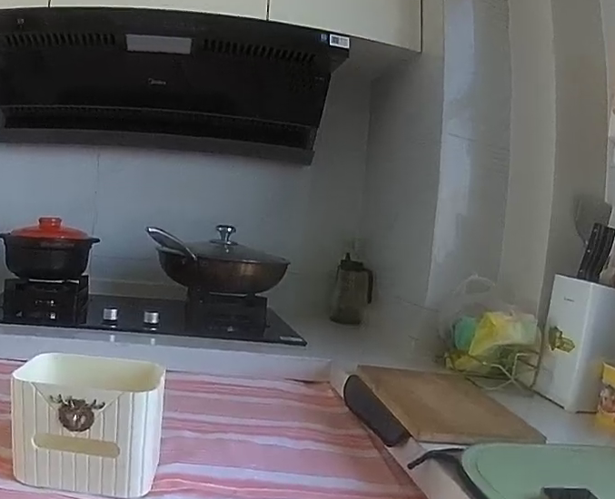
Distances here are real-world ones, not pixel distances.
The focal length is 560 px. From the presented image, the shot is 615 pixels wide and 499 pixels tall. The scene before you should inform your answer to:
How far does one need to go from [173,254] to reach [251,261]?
177 millimetres

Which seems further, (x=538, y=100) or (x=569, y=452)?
(x=538, y=100)

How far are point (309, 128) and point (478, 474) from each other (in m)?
1.14

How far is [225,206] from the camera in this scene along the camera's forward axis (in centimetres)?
161.5

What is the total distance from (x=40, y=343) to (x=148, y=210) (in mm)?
676

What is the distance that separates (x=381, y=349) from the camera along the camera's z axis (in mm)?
1265

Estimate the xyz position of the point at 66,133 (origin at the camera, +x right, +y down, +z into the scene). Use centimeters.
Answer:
(-63.8, -34.4, 142.7)

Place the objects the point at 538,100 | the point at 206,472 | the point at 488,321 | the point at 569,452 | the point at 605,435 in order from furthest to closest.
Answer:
the point at 538,100 > the point at 488,321 > the point at 605,435 > the point at 569,452 > the point at 206,472

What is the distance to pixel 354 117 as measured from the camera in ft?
5.57

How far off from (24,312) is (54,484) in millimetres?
736

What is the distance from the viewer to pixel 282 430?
81.4 cm

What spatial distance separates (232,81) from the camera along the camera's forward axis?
1.42 metres

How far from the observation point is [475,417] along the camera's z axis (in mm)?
786

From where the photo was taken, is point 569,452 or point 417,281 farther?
point 417,281

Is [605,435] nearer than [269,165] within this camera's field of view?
Yes

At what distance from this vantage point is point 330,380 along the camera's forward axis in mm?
1091

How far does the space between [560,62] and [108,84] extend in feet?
3.57

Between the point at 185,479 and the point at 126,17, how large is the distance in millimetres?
1026

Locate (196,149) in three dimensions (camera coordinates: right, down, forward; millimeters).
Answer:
(-300, -288, 1549)

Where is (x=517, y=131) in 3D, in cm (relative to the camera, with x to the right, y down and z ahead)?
(50.5, -29.6, 124.9)

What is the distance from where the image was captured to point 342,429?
0.86 m

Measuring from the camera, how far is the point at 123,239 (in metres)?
1.55

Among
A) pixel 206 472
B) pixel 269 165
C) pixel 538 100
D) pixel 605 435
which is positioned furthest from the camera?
pixel 269 165
